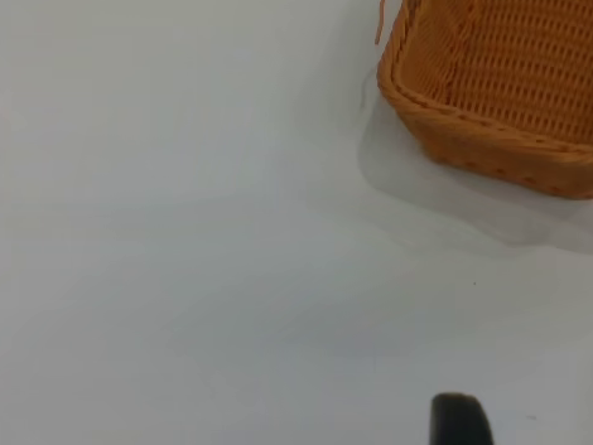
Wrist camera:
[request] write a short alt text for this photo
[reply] woven basket on a plain white surface
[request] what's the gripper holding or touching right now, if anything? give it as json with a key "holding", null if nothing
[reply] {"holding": null}
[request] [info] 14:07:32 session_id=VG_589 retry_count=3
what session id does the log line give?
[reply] the session id is VG_589.
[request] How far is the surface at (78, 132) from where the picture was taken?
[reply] 23.7 inches
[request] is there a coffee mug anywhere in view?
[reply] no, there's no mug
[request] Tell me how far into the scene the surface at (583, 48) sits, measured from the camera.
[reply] 23.9 inches
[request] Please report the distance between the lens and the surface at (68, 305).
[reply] 20.9 inches
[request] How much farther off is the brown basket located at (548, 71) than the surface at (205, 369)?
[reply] 3.8 inches
